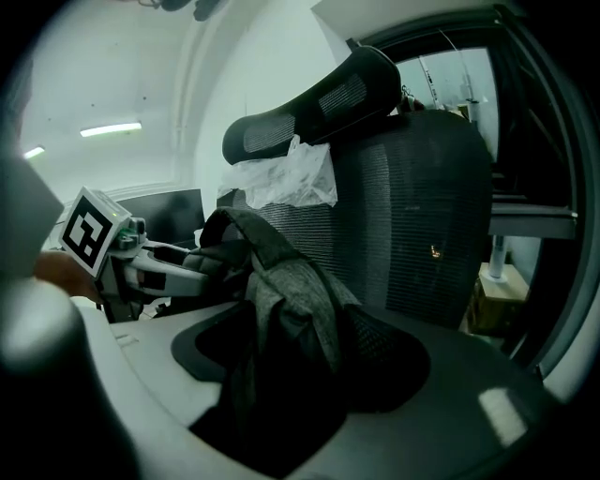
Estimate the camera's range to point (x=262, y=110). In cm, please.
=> Somewhere near 49.3 centimeters.
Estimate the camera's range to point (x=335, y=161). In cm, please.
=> Somewhere near 24.2 centimeters.
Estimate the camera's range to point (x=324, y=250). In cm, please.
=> Somewhere near 29.0 centimeters.
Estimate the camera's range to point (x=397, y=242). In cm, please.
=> Somewhere near 20.3 centimeters.
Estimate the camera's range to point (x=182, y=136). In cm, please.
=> Somewhere near 217.5 centimeters.
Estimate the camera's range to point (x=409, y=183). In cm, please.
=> Somewhere near 17.2 centimeters.
